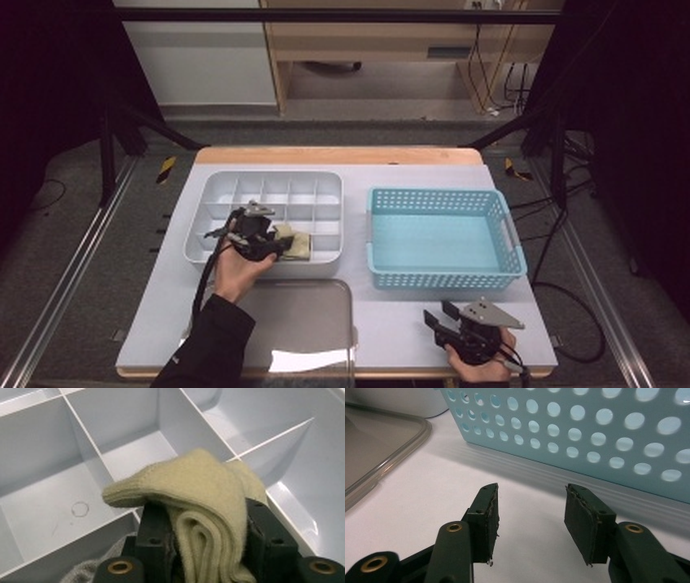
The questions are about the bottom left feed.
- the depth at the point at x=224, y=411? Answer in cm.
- 23.9 cm
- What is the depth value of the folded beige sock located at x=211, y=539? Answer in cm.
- 7.8 cm
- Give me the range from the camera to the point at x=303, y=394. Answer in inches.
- 6.8 in
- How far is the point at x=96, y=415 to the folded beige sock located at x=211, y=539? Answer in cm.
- 13.5 cm
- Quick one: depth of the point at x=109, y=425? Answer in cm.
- 19.8 cm
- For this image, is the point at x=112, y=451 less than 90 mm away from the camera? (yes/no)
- no
